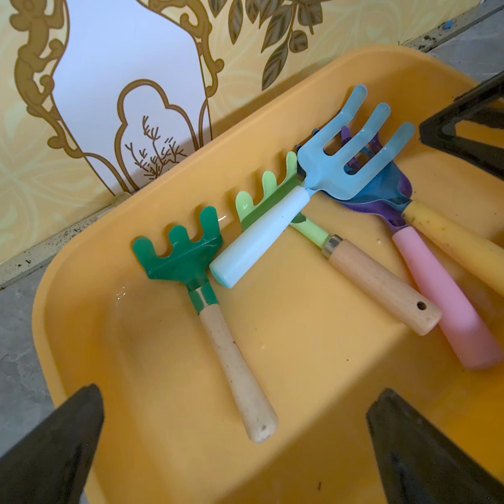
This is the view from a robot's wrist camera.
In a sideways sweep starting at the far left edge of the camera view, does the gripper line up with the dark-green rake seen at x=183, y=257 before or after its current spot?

before

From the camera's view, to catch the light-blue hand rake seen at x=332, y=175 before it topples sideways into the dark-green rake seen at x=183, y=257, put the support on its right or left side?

left

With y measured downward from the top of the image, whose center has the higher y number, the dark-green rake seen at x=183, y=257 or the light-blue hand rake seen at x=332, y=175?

the dark-green rake

